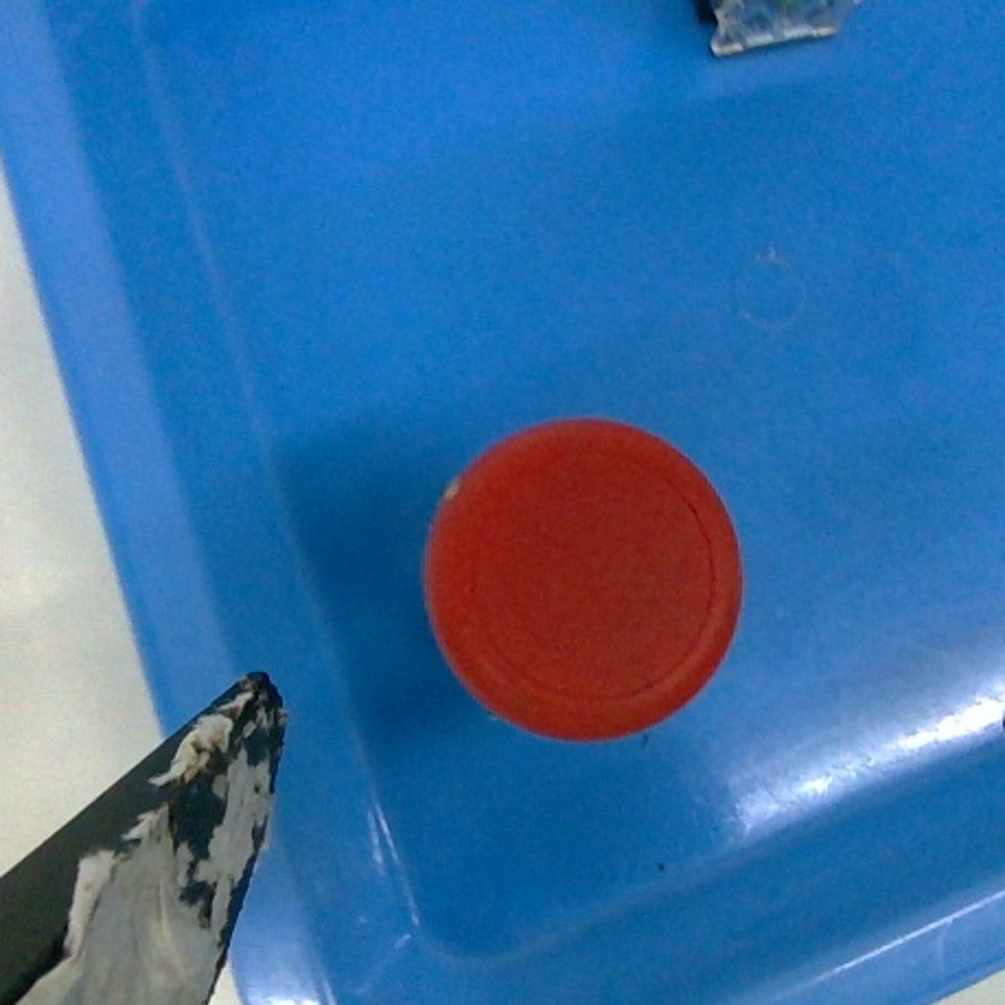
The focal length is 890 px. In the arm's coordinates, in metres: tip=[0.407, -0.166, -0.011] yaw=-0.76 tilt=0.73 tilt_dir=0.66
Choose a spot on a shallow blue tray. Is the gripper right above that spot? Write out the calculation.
Shallow blue tray: pixel (953, 349)
Spot straight below the gripper: (647, 702)
Gap right in the image: about 0.090 m
Gap up in the image: about 0.074 m
Image right, in the arm's axes = (cos(yaw), sin(yaw)) = (cos(-0.76), sin(-0.76)) = (0.725, -0.689)
Image up, in the arm's axes = (-sin(yaw), cos(yaw)) = (0.689, 0.725)
Move = gap right * image right + gap up * image up = 0.090 * (0.725, -0.689) + 0.074 * (0.689, 0.725) = (0.116, -0.008) m
New position = tip + move = (0.407, -0.166) + (0.116, -0.008) = (0.523, -0.174) m
Distance to move = sqrt(0.116^2 + (-0.008)^2) = 0.116 m
Lined up (within 0.02 m)? 0.116 >= 0.02, so no
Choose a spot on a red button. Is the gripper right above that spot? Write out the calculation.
Red button: pixel (581, 579)
Spot straight below the gripper: (647, 702)
Gap right in the image: about -0.007 m
Gap up in the image: about 0.015 m
Image right, in the arm's axes = (cos(yaw), sin(yaw)) = (cos(-0.76), sin(-0.76)) = (0.725, -0.689)
Image up, in the arm's axes = (-sin(yaw), cos(yaw)) = (0.689, 0.725)
Move = gap right * image right + gap up * image up = -0.007 * (0.725, -0.689) + 0.015 * (0.689, 0.725) = (0.005, 0.016) m
New position = tip + move = (0.407, -0.166) + (0.005, 0.016) = (0.412, -0.150) m
Distance to move = sqrt(0.005^2 + 0.016^2) = 0.017 m
Lined up (within 0.02 m)? 0.017 < 0.02, so yes
